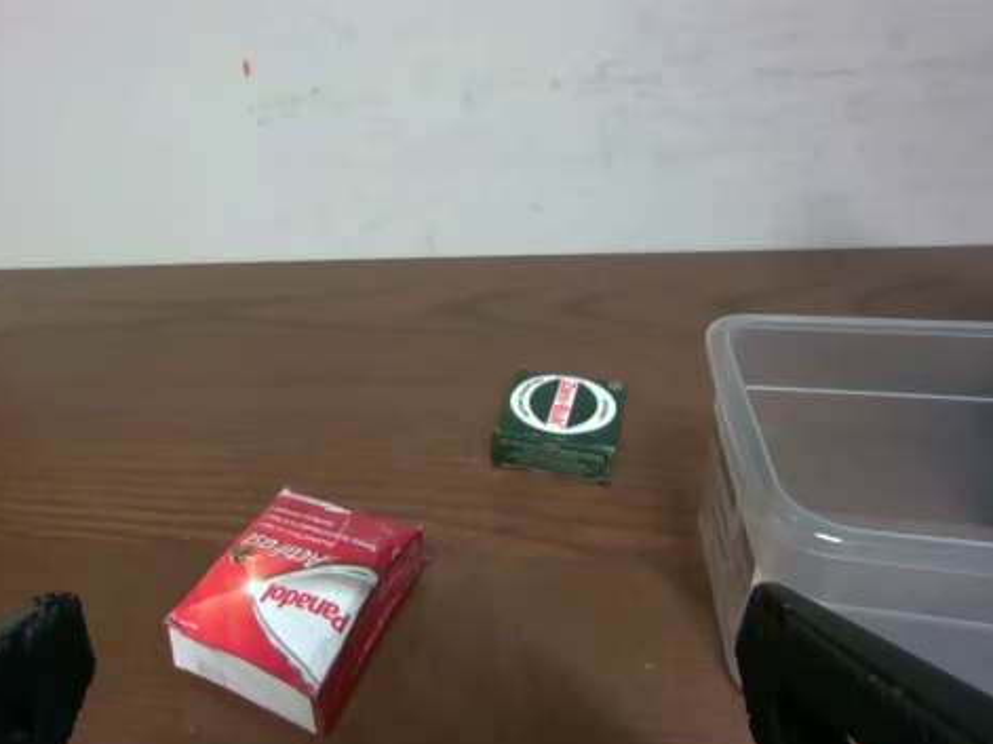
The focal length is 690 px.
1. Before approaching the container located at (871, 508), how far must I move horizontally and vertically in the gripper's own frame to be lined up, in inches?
Right 8.9 inches, down 4.9 inches.
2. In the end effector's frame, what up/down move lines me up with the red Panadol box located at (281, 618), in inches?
Down 4.7 inches.
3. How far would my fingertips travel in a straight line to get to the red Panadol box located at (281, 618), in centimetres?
Approximately 17.3 centimetres.
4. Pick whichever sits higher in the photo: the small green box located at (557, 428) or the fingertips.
The small green box located at (557, 428).
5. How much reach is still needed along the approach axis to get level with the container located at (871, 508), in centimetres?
Approximately 19.3 centimetres.
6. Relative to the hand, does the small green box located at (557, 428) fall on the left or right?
Right.
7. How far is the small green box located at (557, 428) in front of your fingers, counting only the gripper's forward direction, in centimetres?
Approximately 23.5 centimetres.
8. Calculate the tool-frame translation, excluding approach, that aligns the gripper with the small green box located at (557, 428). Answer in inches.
Right 3.2 inches, down 4.1 inches.
